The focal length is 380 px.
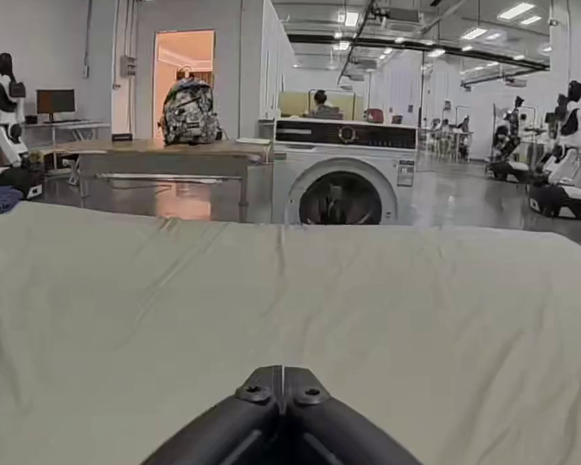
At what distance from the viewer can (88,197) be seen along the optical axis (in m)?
1.611

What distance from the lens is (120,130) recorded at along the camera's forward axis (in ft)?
19.151

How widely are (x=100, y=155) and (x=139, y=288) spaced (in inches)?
40.15

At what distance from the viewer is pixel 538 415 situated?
0.328 m

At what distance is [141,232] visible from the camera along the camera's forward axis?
34.82 inches

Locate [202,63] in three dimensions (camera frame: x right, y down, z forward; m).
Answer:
(-1.600, -3.047, 6.252)

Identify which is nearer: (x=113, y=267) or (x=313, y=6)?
(x=113, y=267)

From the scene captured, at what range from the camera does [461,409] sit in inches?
14.05

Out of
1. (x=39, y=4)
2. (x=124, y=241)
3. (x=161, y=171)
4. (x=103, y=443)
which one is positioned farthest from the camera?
(x=39, y=4)

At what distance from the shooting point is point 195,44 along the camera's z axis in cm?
610.0

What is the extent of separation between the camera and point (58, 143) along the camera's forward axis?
4795mm

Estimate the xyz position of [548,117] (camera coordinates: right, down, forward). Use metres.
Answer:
(3.675, -1.560, 4.372)

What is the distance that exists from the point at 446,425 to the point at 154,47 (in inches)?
277.76

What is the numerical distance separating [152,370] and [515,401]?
0.422m

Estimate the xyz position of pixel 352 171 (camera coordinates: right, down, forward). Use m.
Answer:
(0.248, -0.242, 1.485)

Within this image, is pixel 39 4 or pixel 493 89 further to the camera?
pixel 493 89

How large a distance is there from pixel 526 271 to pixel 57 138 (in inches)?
232.07

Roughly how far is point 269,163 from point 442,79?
6685 mm

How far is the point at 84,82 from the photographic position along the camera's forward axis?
5.344m

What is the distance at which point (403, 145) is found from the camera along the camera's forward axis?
1.442 meters

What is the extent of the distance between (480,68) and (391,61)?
1.835 m

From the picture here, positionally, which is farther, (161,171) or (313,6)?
(313,6)

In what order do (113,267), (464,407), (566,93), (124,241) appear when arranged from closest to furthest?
(464,407), (113,267), (124,241), (566,93)
